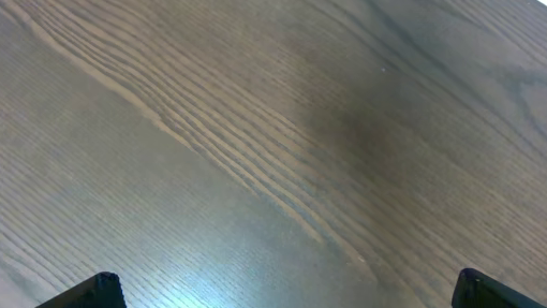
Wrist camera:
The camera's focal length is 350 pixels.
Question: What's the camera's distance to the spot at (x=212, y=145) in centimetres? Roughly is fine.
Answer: About 34 centimeters

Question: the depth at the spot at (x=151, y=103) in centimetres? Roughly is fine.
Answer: About 35 centimeters

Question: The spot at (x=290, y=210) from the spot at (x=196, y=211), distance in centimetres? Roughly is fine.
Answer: About 9 centimeters

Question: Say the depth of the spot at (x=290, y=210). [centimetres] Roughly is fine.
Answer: About 33 centimeters

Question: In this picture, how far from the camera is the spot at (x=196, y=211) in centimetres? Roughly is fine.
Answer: About 33 centimeters

